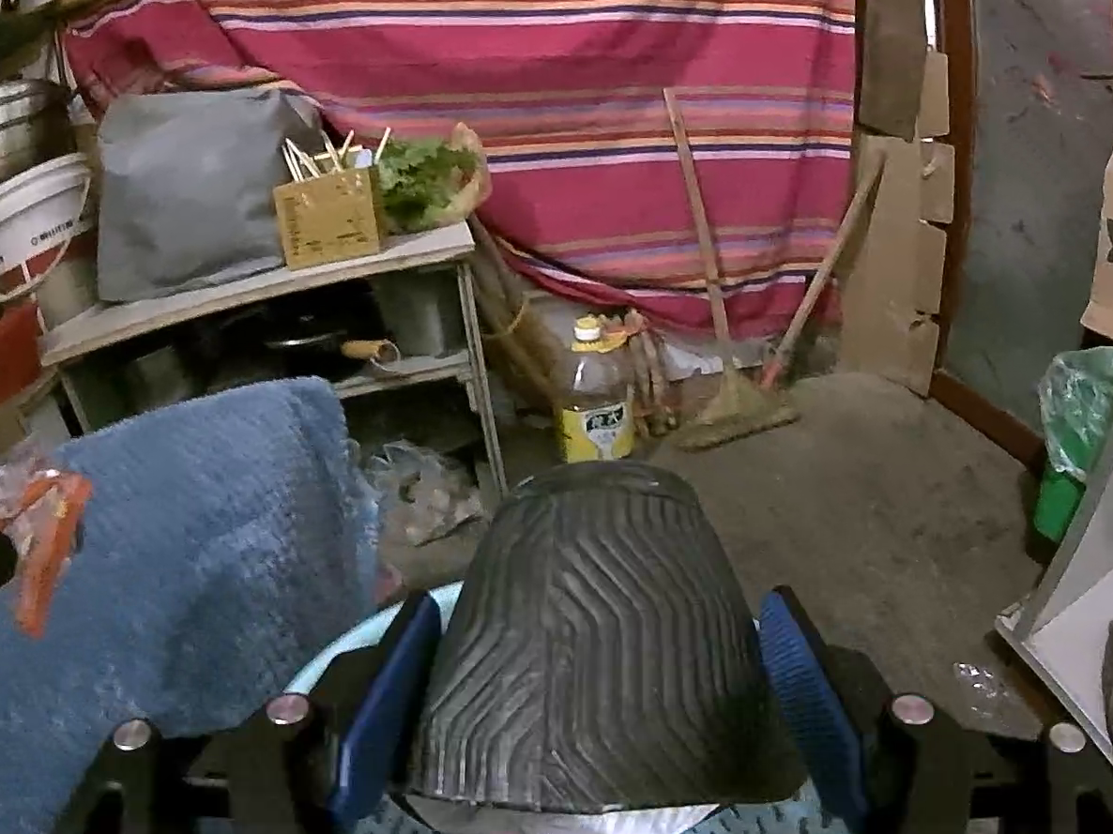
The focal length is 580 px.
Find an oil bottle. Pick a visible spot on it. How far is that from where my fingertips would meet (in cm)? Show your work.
Where the fingertips would meet: pixel (603, 601), depth: about 12.9 cm
Oil bottle: pixel (597, 429), depth: about 110.8 cm
Forward = object depth - fingertip depth = 110.8 - 12.9 = 97.9 cm
Right of the fingertips: about -0.3 cm
Down from the fingertips: about -6.1 cm
Distance = sqrt(forward^2 + right^2 + down^2) = sqrt(97.9^2 + (-0.3)^2 + (-6.1)^2) = 98.1 cm
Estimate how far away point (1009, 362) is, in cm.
112.4
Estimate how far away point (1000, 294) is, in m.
1.095
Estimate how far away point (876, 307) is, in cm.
142.2
